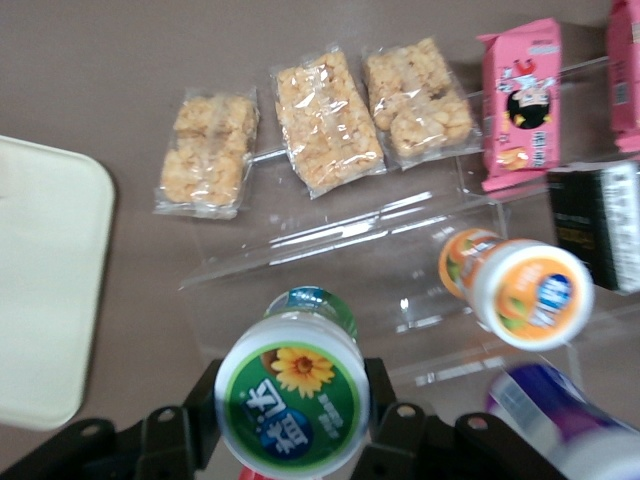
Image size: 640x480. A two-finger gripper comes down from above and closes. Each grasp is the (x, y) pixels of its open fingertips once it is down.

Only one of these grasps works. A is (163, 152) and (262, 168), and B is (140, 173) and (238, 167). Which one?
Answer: A

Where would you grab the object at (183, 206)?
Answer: [[162, 145], [266, 156]]

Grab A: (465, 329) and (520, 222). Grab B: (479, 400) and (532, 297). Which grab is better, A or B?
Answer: A

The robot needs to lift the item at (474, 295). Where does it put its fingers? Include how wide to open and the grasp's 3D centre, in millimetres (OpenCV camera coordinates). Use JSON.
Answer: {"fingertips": [[477, 342], [542, 225]], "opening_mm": 76, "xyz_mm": [106, 25, 220]}

